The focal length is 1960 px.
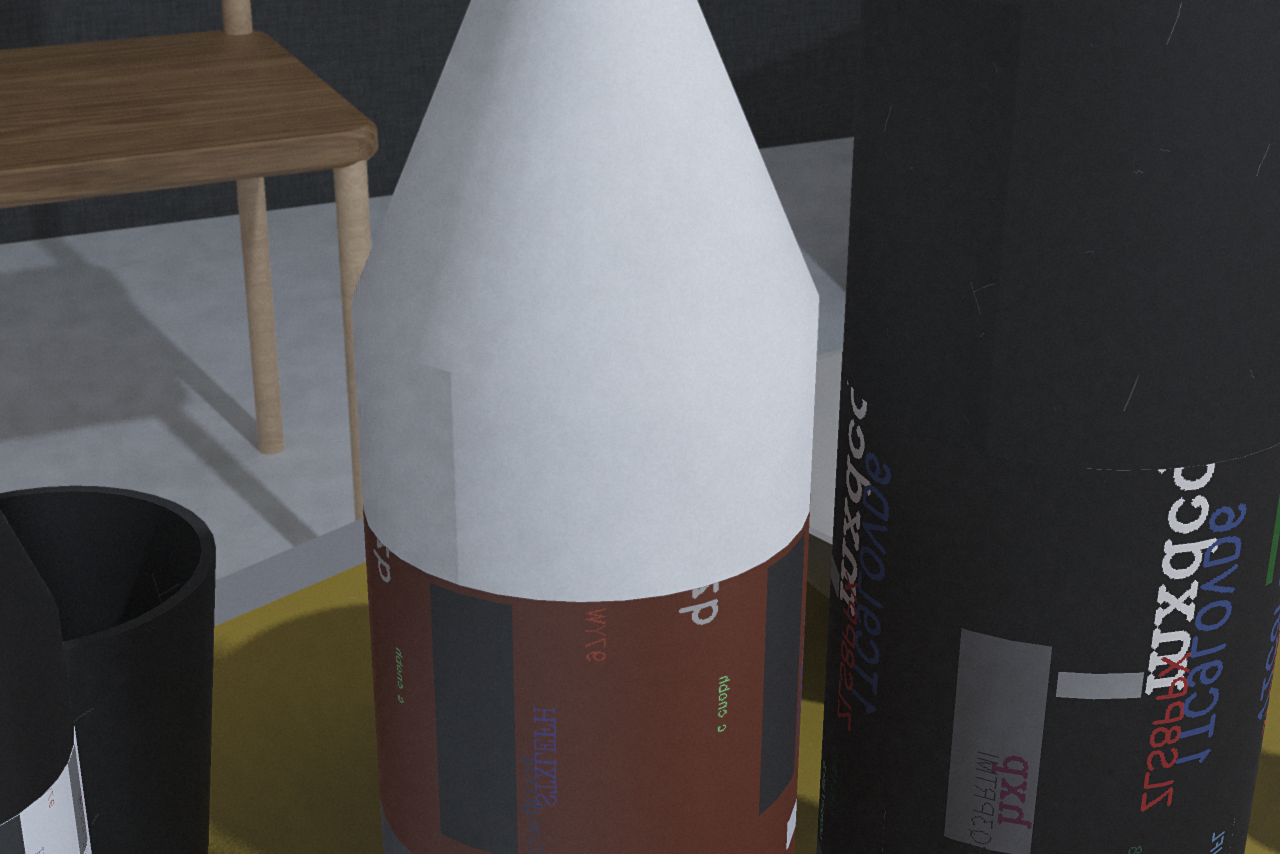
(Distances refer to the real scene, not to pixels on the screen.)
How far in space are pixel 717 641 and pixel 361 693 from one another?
26.5 cm

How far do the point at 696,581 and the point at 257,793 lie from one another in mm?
245

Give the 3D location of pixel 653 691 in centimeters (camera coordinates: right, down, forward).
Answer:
(0.2, 4.2, 30.9)

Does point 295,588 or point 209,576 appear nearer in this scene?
point 209,576

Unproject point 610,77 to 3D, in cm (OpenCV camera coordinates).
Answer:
(-0.4, -5.1, 28.5)

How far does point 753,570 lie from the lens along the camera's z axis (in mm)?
311

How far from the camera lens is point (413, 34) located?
2899 mm

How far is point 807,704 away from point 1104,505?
22.8 cm

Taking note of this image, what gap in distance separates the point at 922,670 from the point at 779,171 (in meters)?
2.784

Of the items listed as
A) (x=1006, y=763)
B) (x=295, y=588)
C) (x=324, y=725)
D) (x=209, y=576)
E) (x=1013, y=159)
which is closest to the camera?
(x=1013, y=159)

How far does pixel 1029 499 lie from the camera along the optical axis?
1.107ft

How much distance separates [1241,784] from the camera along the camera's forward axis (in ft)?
1.238

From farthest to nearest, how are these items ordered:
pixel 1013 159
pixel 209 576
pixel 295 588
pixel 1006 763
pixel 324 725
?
1. pixel 295 588
2. pixel 324 725
3. pixel 209 576
4. pixel 1006 763
5. pixel 1013 159

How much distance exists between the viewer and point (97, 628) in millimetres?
445

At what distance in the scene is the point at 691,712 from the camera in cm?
31.3

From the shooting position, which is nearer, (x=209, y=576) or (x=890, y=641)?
(x=890, y=641)

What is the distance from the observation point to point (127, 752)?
39.3 cm

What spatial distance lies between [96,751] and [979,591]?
17.6cm

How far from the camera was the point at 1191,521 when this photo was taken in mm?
338

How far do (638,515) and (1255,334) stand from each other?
0.367 feet

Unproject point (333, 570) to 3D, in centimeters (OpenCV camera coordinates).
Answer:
(-9.8, 4.6, 62.5)

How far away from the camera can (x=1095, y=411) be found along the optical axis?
32.8cm

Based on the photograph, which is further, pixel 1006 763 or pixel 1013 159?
pixel 1006 763
